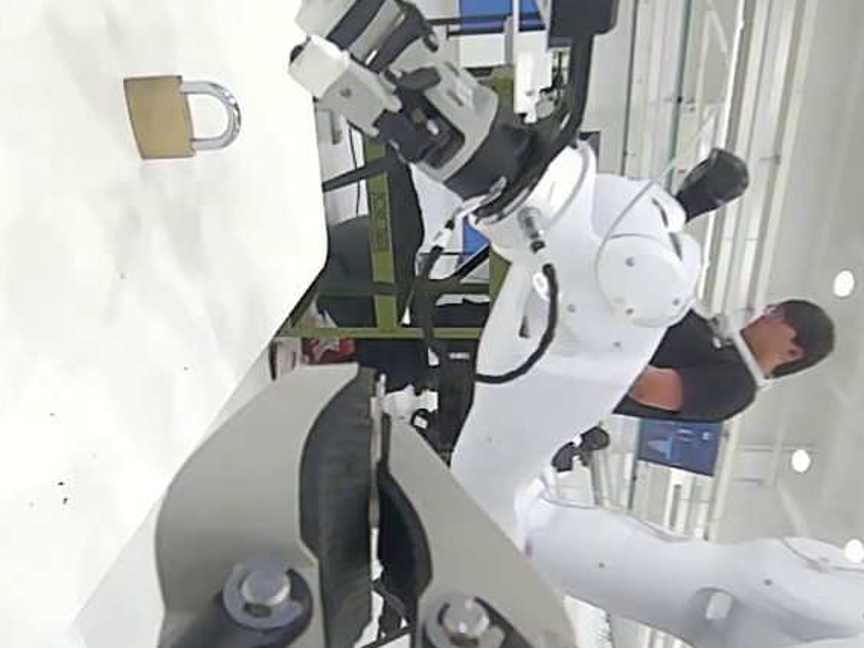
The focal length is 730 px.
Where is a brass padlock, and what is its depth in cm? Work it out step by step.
Location: (159, 104)
Endpoints: (182, 80), (182, 157)
Apparent size = 157 - 80 = 77 px
Actual size: about 4.2 cm
Distance from the camera = focal length * actual size / apparent size = 730 * 4.2 / 77 = 39.8 cm
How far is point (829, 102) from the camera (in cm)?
482.3
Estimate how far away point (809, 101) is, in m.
4.86
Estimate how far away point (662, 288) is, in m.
0.44
